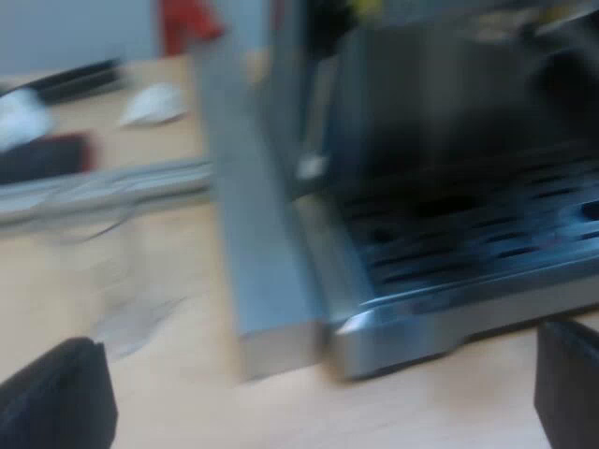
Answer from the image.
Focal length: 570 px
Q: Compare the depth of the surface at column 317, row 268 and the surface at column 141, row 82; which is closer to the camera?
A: Between the surface at column 317, row 268 and the surface at column 141, row 82, the one that comes first in depth is the surface at column 317, row 268.
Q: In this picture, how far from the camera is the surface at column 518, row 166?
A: In this image, the depth of the surface at column 518, row 166 is roughly 0.442 m.
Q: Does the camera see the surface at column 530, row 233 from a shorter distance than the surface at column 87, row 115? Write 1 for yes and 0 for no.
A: 1
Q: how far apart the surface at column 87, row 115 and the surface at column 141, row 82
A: Going straight from the surface at column 87, row 115 to the surface at column 141, row 82 covers 0.079 m.
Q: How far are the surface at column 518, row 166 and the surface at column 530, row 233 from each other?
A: The direct distance between the surface at column 518, row 166 and the surface at column 530, row 233 works out to 0.075 m.
